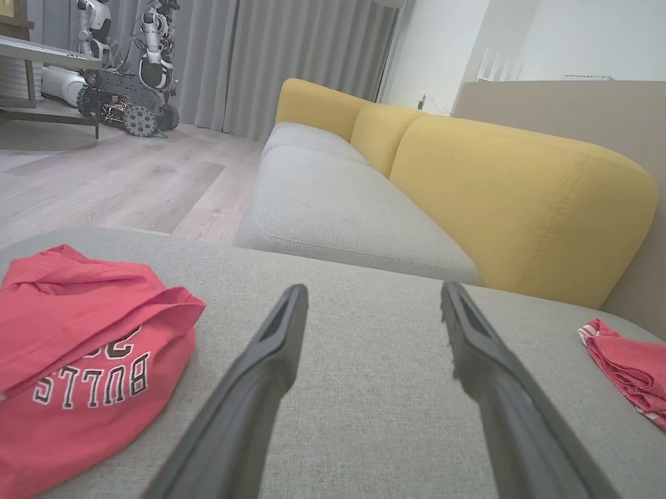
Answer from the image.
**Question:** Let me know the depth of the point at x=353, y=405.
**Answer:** 0.269 m

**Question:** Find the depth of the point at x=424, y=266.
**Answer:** 0.724 m

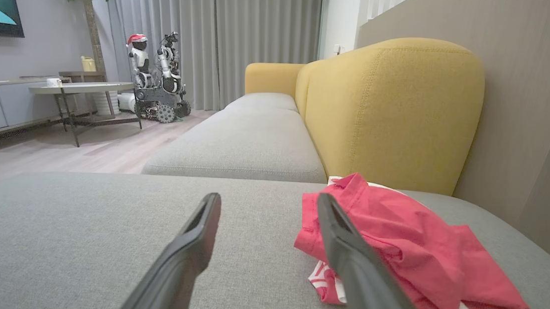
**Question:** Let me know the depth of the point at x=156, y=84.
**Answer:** 3.318 m

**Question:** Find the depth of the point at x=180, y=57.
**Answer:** 3.599 m

